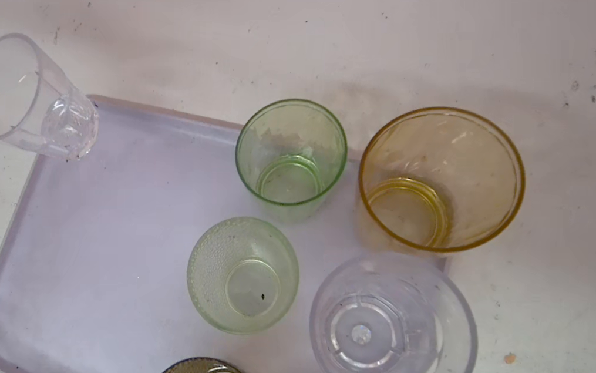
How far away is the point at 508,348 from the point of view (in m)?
0.326

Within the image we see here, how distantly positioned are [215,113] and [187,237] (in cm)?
11.7

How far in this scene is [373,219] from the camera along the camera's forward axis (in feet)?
0.842

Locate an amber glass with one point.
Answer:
(441, 181)

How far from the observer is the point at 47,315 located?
1.033 ft

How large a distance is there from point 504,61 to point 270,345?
0.938ft

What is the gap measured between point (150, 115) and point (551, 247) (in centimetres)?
33.7

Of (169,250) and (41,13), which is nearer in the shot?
(169,250)

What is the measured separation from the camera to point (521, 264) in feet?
1.136

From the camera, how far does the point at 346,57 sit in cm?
40.3

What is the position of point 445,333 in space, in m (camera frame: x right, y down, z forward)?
(0.082, 0.083, 0.264)

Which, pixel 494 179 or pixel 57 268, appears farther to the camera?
pixel 57 268

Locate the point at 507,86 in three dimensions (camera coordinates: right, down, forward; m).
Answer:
(0.153, -0.070, 0.393)

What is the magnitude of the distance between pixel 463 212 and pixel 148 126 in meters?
0.272

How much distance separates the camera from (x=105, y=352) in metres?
0.307

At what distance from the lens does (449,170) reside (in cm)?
32.9

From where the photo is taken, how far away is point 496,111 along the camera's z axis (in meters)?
0.386

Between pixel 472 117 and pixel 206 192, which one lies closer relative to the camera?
pixel 472 117

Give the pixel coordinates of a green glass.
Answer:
(291, 158)
